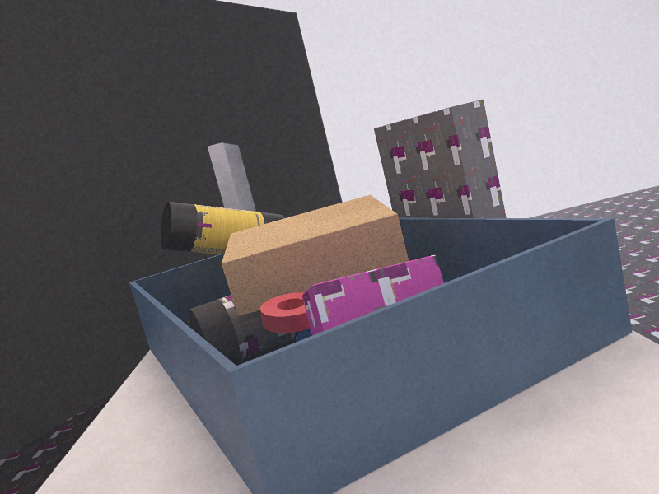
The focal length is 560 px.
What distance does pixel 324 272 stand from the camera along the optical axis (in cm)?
69.3

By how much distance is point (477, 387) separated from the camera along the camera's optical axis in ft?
1.59

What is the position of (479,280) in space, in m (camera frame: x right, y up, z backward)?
(0.128, -0.028, -0.481)

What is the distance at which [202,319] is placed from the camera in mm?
728

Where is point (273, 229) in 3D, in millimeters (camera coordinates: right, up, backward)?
(-80, 25, -797)

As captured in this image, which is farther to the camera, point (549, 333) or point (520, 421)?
point (549, 333)

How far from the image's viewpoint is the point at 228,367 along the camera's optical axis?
0.40m

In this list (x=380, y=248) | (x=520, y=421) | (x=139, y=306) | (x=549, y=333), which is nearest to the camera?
(x=520, y=421)

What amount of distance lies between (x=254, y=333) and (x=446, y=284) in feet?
1.14

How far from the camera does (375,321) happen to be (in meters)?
0.44

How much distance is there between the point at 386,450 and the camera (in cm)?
44.8

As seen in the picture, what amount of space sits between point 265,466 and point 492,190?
0.52 m

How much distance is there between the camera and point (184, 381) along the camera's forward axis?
2.098ft

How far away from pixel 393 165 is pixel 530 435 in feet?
1.75

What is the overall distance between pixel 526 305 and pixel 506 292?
28 mm

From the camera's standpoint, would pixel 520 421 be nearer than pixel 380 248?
Yes

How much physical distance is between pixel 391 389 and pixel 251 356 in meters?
0.37

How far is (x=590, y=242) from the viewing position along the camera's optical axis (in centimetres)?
53.8

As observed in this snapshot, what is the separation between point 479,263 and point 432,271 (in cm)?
22.5

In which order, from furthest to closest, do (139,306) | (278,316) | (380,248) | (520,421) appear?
(139,306) → (380,248) → (278,316) → (520,421)

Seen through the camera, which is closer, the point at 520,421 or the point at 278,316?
the point at 520,421

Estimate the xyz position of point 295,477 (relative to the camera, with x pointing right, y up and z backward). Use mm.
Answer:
(-25, -169, -414)

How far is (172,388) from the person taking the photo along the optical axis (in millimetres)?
744
